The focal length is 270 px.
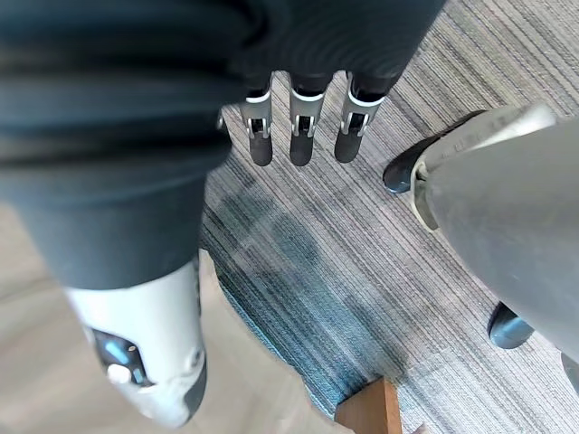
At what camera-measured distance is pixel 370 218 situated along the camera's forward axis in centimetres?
54.4

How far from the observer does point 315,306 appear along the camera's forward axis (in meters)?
0.579

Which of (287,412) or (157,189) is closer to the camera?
(157,189)

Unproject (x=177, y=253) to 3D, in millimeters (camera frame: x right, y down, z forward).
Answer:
(-24, 6, 63)

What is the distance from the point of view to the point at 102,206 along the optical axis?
4.9 cm

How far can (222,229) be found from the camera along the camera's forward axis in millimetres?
594

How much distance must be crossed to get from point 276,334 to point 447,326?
347 mm

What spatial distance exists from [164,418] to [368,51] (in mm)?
110

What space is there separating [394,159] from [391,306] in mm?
290

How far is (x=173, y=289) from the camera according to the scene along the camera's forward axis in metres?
0.065

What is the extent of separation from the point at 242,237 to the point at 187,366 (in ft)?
1.702

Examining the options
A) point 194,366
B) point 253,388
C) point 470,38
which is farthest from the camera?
point 470,38

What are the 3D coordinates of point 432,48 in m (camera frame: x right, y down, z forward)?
(0.269, -0.321, 0.486)

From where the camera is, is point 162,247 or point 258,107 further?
point 258,107

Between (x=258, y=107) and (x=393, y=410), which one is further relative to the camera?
(x=393, y=410)

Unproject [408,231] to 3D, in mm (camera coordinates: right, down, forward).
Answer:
(247, 7, 535)

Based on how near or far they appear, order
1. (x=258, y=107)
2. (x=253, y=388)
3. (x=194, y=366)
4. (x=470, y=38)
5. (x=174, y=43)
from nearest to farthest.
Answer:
(x=174, y=43), (x=194, y=366), (x=258, y=107), (x=253, y=388), (x=470, y=38)

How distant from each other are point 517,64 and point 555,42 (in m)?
0.073

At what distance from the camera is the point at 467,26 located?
473 mm

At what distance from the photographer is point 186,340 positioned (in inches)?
2.82

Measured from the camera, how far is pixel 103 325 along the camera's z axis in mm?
61

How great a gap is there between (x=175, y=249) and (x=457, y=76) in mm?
607

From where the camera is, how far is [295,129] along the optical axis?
0.157m
